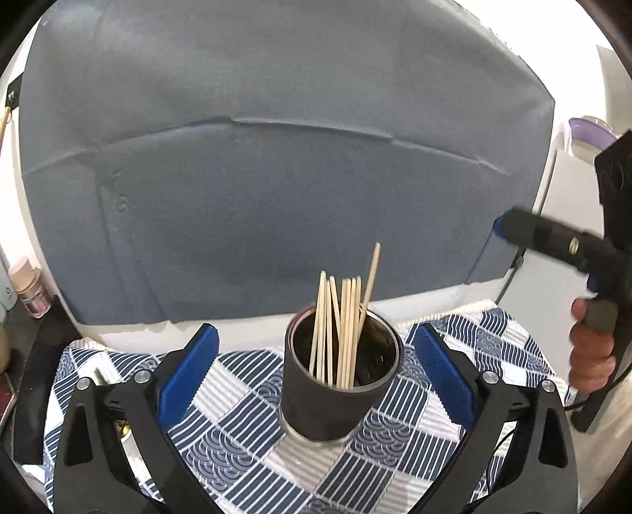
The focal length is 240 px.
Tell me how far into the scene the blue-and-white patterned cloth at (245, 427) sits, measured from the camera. Approx. 0.249 m.
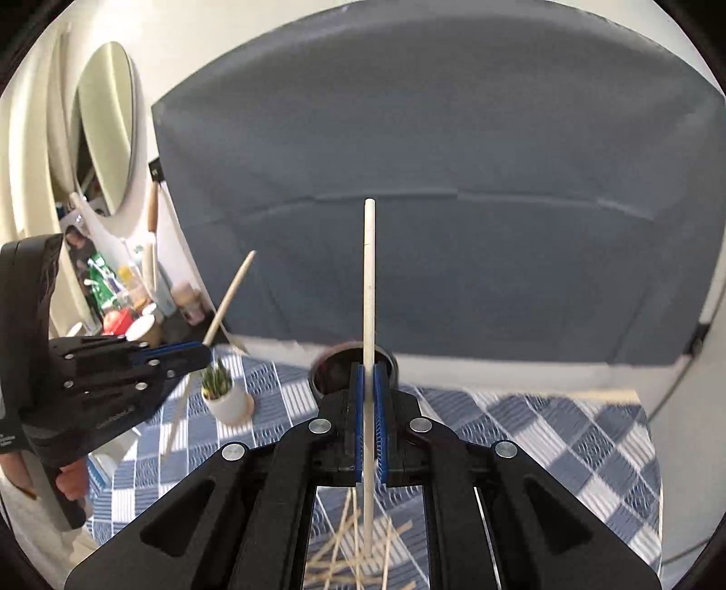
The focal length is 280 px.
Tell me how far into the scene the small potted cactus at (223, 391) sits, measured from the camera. Approx. 0.420 m.
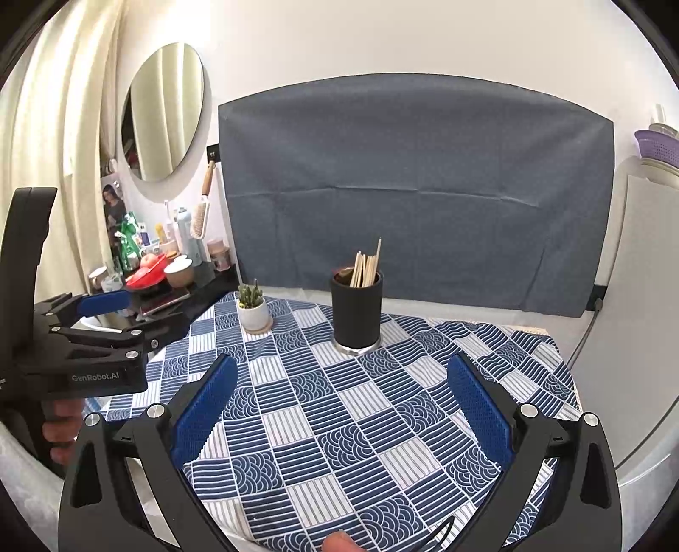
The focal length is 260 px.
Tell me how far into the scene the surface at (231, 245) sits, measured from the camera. Approx. 0.842 m.
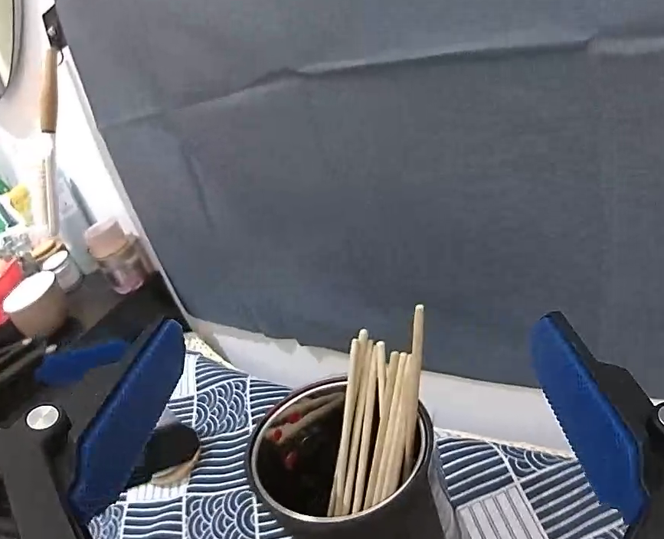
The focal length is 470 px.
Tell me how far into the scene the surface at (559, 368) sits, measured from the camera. Approx. 0.096 m.
